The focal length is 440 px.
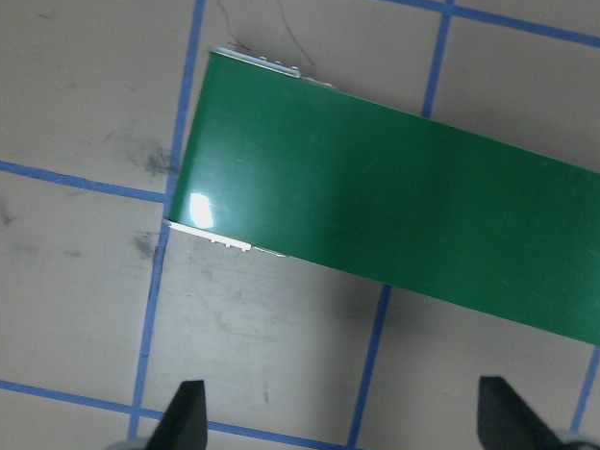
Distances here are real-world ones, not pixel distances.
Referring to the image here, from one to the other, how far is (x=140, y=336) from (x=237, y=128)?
0.838ft

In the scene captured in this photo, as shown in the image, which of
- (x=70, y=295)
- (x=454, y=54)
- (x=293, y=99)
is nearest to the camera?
(x=293, y=99)

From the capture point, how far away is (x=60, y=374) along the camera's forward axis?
19.25 inches

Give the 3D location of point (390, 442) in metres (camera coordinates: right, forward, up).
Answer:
(0.102, 0.497, -0.245)

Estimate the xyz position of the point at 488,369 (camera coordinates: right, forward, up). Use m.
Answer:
(0.208, 0.486, -0.159)

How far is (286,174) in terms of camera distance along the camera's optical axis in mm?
390

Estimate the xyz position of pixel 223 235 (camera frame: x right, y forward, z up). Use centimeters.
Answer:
(-6.8, 39.5, -0.9)

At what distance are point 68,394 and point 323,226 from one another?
0.347 metres

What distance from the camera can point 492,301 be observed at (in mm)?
404

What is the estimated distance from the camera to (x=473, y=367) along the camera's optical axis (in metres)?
0.486

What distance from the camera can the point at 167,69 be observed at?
450mm

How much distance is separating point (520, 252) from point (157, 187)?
0.359 m

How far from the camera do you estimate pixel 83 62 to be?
0.450 m

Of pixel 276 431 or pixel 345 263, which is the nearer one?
pixel 345 263

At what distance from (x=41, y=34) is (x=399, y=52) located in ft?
1.179

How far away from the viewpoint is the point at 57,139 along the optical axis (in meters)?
0.459

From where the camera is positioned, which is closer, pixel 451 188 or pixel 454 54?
pixel 451 188

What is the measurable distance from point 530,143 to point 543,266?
0.444 feet

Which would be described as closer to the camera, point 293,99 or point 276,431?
point 293,99

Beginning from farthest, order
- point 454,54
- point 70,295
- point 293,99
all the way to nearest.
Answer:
1. point 70,295
2. point 454,54
3. point 293,99

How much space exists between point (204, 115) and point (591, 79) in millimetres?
390

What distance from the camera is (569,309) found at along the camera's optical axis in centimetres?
40.6

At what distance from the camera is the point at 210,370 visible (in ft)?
1.601
